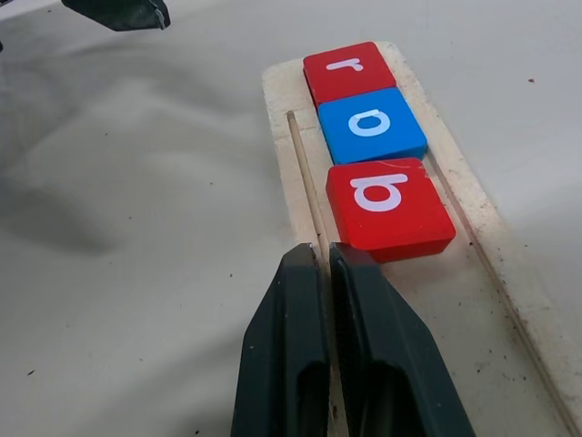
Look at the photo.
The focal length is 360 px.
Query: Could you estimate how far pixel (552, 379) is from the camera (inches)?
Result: 3 inches
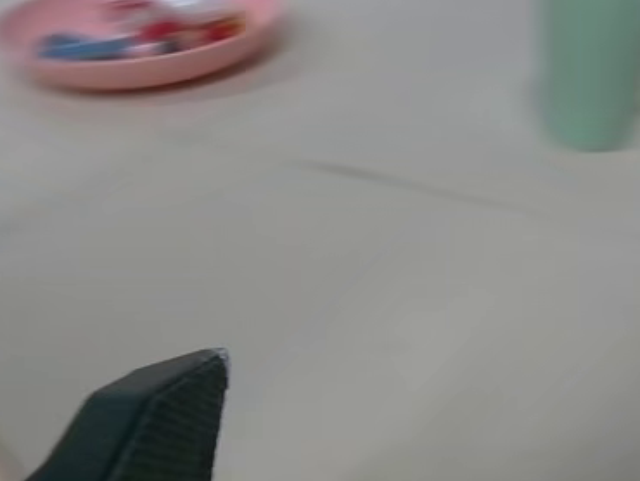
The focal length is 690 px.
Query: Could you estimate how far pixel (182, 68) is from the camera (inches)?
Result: 18 inches
